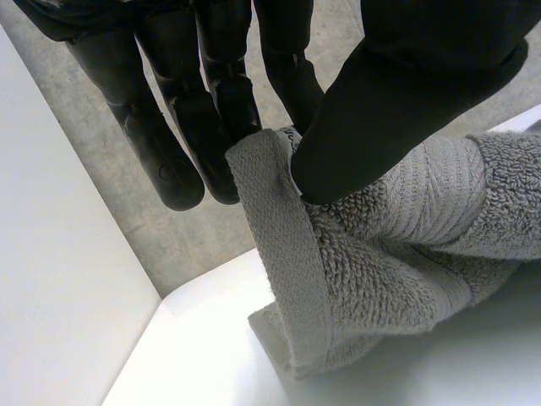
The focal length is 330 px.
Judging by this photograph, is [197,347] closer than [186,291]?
Yes

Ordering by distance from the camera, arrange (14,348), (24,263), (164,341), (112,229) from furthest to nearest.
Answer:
(112,229) > (164,341) > (24,263) > (14,348)

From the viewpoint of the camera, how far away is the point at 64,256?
1.364ft

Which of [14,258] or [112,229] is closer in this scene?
[14,258]

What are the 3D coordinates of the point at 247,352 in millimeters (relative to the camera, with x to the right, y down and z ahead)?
(-23, 140, 316)

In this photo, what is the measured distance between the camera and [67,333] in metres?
0.36

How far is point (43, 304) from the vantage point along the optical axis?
1.135ft

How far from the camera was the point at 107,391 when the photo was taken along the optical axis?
0.37m

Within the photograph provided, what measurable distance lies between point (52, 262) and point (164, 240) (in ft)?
0.79

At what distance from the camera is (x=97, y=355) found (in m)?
0.39

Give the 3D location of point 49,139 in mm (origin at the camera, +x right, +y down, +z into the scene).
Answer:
(-346, -103, 513)

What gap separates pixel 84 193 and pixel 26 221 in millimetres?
163

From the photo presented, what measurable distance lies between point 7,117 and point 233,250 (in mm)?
400

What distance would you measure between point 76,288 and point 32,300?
74 mm

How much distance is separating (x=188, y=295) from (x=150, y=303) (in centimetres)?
7.1

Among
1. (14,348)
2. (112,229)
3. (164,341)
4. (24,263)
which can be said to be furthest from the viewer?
(112,229)

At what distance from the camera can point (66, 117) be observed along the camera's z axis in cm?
58.1

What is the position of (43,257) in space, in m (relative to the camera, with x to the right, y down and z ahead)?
(-0.263, 0.060, 0.379)

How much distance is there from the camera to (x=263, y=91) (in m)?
0.60

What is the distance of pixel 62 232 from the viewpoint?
435 millimetres

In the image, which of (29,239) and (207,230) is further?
(207,230)

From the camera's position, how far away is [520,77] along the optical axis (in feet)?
2.07

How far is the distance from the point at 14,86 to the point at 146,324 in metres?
0.41
